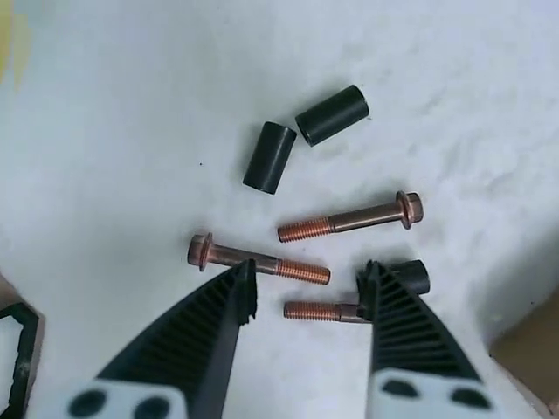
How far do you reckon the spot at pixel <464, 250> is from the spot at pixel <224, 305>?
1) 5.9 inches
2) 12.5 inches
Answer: 1)
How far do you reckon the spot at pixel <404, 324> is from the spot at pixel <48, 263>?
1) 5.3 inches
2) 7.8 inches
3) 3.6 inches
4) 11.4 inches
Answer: 2)
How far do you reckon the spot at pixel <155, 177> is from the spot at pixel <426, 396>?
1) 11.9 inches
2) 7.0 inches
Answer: 2)
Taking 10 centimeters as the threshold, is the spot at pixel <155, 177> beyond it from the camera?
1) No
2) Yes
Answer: 2)
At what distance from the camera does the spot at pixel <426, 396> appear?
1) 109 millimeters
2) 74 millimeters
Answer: 2)
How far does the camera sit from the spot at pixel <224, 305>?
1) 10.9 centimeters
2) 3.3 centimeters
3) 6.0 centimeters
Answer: 1)
